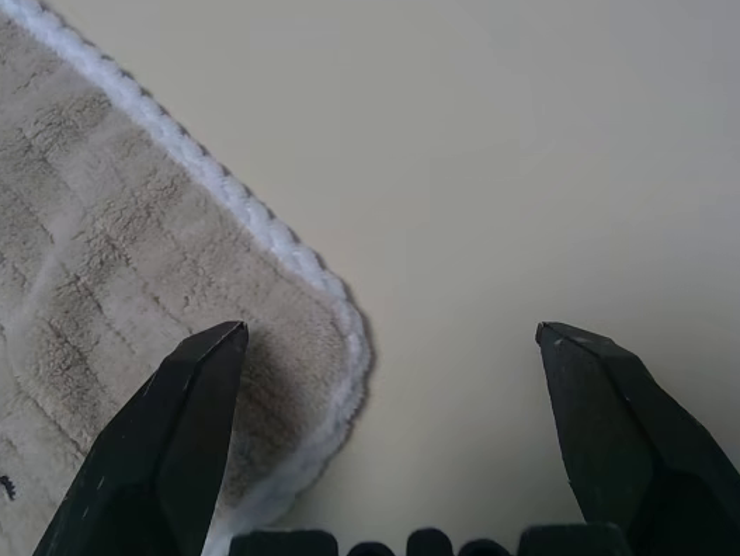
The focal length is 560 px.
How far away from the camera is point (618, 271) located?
14.0 cm

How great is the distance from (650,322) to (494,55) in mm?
88

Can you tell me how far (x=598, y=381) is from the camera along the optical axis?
9.8 cm

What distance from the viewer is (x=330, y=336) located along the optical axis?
13.9cm

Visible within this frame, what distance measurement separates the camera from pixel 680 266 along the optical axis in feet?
0.46

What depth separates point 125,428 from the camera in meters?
0.08

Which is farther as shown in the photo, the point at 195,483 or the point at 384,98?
the point at 384,98

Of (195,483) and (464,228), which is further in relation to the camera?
(464,228)

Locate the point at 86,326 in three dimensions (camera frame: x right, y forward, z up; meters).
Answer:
(-0.078, 0.146, -0.013)

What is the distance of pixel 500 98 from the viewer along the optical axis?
0.528 feet

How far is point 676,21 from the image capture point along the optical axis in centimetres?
16.5

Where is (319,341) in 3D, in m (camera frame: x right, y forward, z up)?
(-0.013, 0.139, -0.016)

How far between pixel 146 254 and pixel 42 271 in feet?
0.11

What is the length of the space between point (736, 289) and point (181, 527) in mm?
133

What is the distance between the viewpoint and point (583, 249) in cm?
14.3

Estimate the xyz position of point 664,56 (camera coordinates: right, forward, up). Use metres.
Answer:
(0.082, 0.161, 0.062)

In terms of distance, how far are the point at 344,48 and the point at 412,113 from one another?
0.03 m

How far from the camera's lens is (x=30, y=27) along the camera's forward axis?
17.4cm

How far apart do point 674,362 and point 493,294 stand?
0.143ft

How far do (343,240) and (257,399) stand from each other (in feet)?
0.15
